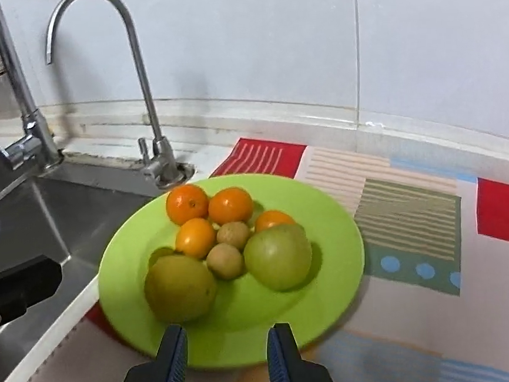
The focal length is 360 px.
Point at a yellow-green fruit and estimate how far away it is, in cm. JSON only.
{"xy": [180, 287], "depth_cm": 23.7}
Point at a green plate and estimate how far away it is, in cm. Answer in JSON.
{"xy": [229, 337], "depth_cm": 24.1}
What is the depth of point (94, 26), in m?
0.459
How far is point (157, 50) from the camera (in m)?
0.448
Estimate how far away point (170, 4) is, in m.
0.391
